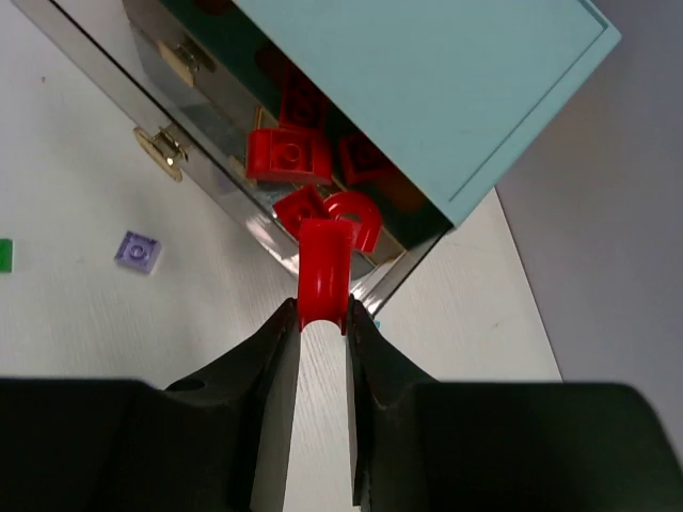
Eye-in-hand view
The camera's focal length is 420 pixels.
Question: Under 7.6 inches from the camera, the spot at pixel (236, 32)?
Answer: nope

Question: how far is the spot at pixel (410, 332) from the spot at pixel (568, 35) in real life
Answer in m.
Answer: ~0.321 metres

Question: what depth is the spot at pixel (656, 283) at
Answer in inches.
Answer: It's roughly 15.3 inches from the lens.

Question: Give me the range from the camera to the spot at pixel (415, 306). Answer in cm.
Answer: Estimated at 49.5 centimetres.

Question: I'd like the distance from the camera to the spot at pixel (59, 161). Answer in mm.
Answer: About 422 millimetres from the camera.

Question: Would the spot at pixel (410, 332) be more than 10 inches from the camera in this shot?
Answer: yep

